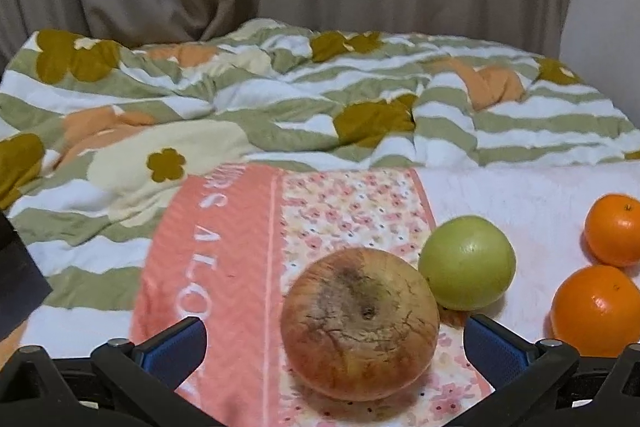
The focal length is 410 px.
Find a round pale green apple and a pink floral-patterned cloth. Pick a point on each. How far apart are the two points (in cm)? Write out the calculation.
Round pale green apple: at (466, 262), depth ≈ 20.7 cm
Pink floral-patterned cloth: at (353, 207), depth ≈ 29.9 cm
Gap across the image ≈ 6.5 cm
Depth gap = 29.9 - 20.7 = 9.2 cm
Distance = √(gap across the image² + depth gap²) = √(6.5² + 9.2²) = 11.3 cm
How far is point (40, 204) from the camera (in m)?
0.572
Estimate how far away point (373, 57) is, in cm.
101.6
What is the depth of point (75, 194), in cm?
57.0
